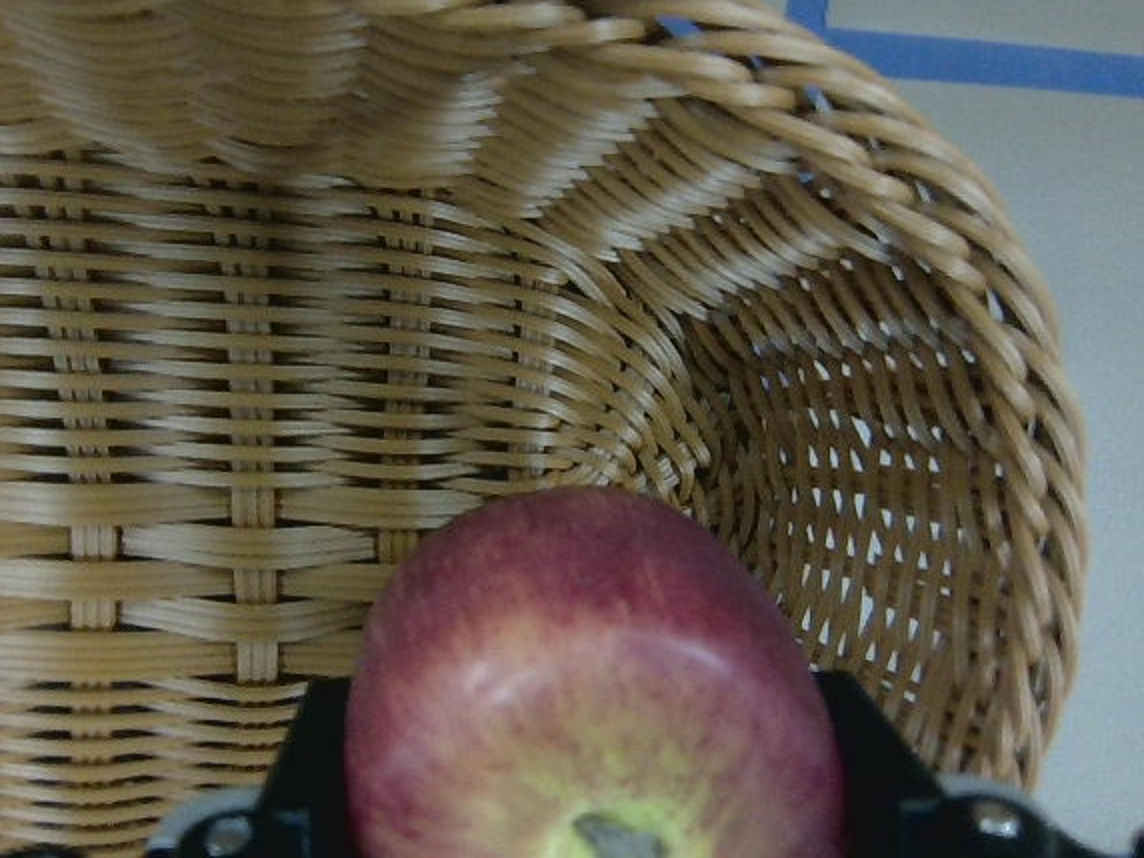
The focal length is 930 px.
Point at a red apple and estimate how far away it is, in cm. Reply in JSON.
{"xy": [581, 687], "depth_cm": 12.5}
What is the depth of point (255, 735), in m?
0.21
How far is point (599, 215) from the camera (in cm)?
18.8
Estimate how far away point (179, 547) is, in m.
0.20
